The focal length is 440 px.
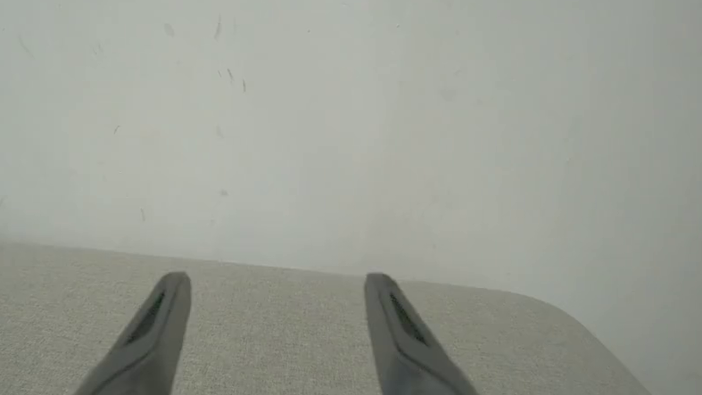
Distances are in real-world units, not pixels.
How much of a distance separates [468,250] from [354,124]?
251 millimetres

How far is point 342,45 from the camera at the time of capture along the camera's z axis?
589 millimetres

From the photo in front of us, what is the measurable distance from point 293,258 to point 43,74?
43.5cm

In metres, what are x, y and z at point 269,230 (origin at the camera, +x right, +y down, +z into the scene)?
(-0.122, 0.049, 0.652)

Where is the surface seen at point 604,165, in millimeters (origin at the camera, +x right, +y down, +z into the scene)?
(335, -39, 652)

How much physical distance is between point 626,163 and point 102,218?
2.458 ft

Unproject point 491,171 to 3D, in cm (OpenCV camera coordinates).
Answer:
(18.9, -3.2, 64.6)

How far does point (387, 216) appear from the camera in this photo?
65.5 centimetres

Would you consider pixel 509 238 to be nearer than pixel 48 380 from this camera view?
No

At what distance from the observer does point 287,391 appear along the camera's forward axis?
0.294 metres

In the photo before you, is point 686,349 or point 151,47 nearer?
point 151,47

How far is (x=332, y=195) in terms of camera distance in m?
0.642

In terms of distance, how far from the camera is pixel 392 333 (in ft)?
0.294

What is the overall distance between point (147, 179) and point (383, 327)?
61.0 centimetres

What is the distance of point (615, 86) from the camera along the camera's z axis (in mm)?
625

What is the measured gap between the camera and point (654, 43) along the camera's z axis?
61.3 centimetres

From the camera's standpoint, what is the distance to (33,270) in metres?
0.408

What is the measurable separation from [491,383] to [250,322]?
205 millimetres

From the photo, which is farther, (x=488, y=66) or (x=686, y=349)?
(x=686, y=349)

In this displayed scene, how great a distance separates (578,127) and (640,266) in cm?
24.1

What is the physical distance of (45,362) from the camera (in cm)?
27.6

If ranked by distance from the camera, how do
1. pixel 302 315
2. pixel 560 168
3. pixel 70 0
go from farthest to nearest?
1. pixel 560 168
2. pixel 70 0
3. pixel 302 315

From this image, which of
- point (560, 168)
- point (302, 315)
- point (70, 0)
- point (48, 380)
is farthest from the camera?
point (560, 168)
